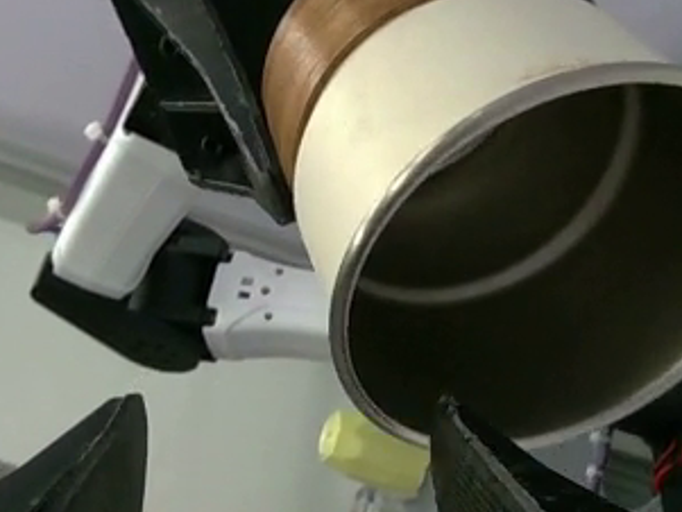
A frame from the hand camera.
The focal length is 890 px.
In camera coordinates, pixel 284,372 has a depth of 2996 mm.
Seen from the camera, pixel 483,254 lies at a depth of 188 mm.
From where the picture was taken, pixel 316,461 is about 2788 mm away.
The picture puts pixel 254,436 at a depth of 2782 mm.
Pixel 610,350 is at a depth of 167 mm.
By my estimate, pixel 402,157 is 122 mm from the camera.
